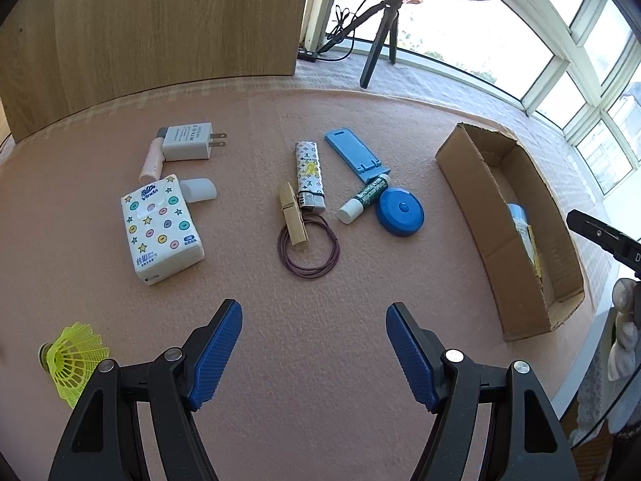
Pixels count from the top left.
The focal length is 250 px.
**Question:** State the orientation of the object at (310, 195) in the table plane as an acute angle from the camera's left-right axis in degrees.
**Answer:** 84°

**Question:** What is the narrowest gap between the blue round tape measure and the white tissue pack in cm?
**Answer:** 15.0 cm

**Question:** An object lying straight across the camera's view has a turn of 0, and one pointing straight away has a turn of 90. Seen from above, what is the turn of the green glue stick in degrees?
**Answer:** 48°

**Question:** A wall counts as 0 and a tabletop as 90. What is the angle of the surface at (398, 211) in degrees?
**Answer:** 89°

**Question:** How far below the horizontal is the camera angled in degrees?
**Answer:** 61°

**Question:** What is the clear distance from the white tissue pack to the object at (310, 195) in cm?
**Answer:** 8.7 cm

